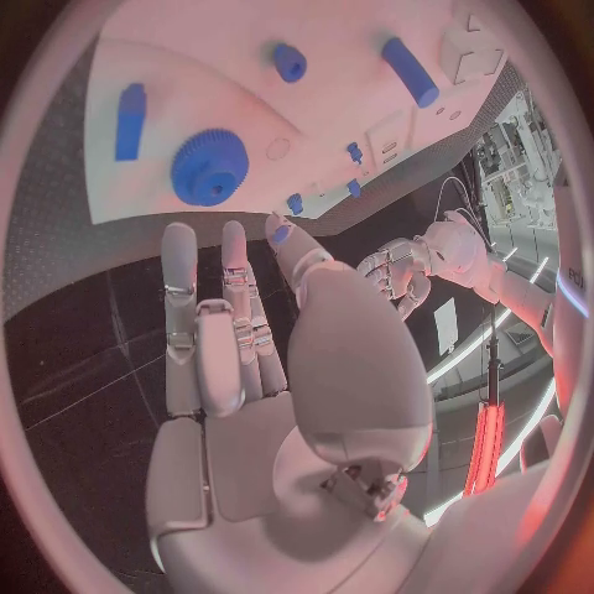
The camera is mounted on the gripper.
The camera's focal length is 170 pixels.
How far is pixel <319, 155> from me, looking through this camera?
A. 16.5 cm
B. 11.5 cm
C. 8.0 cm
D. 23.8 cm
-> A. 16.5 cm
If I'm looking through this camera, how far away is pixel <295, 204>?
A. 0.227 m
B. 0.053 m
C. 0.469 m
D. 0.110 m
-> A. 0.227 m
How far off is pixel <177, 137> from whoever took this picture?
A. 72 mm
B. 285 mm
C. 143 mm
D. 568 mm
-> A. 72 mm
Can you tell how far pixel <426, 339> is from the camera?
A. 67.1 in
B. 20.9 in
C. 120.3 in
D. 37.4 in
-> D. 37.4 in
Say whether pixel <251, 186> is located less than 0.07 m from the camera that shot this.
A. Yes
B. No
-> B. No
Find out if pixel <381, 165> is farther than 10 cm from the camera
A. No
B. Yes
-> B. Yes
